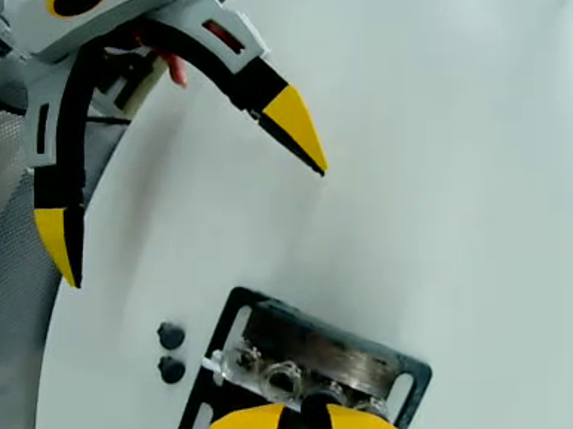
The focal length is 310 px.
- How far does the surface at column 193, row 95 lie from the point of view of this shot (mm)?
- 263 mm
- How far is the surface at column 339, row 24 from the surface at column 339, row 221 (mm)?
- 201 mm
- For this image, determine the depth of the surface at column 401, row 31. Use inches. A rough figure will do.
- 10 in
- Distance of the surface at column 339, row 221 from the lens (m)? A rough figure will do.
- 0.20 m
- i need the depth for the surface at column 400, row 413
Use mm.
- 153 mm
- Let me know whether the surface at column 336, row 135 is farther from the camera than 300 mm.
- no
